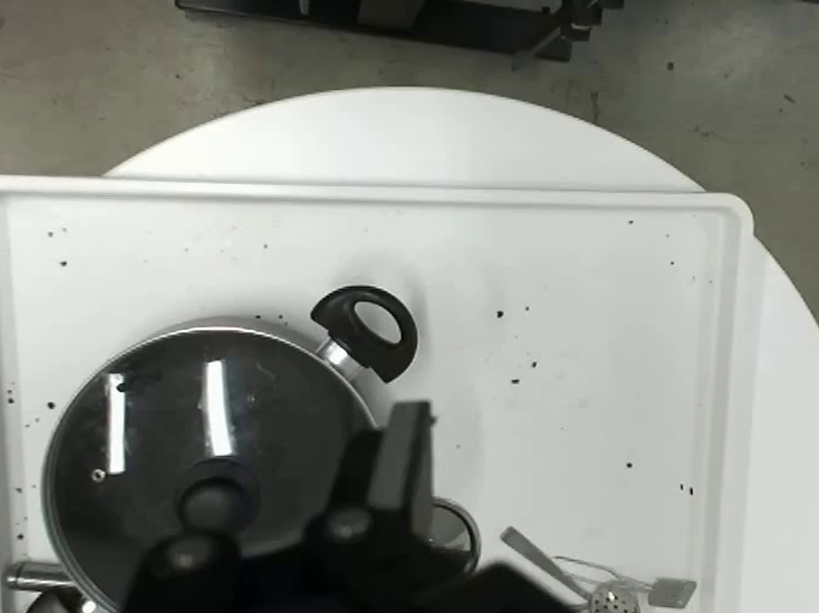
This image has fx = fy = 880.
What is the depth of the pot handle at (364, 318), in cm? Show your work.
True span ≈ 8.1 cm
Opposite edges: (333, 292), (413, 361)
Span in pixels = √((413 - 333)² + (361 - 292)²) = 106 px
Distance = focal length × true span / span in pixels = 880 × 8.1 / 106 = 67.2 cm
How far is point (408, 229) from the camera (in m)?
0.78
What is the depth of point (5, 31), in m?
1.45
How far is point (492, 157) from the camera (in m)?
0.79
